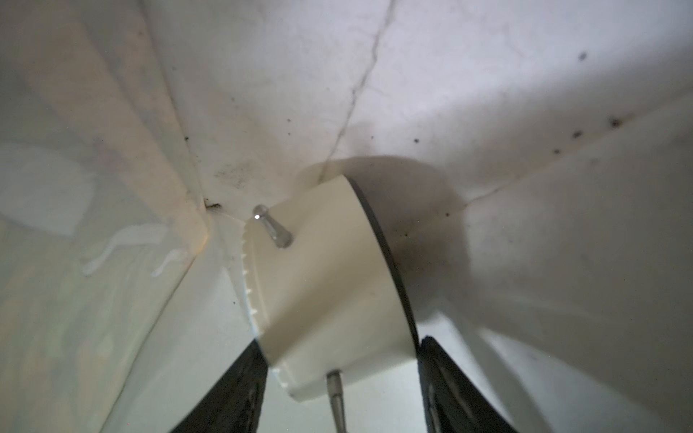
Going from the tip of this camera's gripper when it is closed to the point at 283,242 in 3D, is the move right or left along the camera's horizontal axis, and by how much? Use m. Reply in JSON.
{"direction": "left", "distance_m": 0.022}

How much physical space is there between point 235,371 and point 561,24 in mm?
112

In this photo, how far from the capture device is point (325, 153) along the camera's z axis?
108 millimetres

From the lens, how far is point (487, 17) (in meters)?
0.049

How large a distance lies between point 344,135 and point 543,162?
6.2 centimetres

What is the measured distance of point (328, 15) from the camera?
0.062 meters

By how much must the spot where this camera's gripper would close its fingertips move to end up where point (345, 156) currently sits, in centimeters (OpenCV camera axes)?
(0.1, -7.3, 0.7)

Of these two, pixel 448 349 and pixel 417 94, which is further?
pixel 448 349

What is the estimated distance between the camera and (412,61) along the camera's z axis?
0.201 feet

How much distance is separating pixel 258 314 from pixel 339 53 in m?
0.081

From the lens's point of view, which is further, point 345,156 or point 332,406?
point 345,156

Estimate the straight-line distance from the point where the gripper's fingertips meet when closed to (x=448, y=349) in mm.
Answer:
53

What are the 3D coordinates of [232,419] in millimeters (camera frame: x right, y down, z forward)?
(-30, 53, 67)

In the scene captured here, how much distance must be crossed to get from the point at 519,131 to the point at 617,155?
19mm

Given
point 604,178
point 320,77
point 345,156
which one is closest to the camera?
point 604,178

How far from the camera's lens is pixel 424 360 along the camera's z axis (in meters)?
0.085

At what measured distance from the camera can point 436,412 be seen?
0.265ft

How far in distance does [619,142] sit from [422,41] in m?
0.046

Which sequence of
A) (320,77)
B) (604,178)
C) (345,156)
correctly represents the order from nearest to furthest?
(604,178) < (320,77) < (345,156)

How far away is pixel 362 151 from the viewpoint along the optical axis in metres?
0.096

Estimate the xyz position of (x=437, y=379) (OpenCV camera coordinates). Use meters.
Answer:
(0.030, 0.049, 0.077)

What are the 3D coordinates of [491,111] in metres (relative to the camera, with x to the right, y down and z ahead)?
(0.037, -0.024, 0.060)

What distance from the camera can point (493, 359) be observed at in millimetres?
97

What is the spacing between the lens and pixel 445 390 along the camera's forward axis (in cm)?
7.2
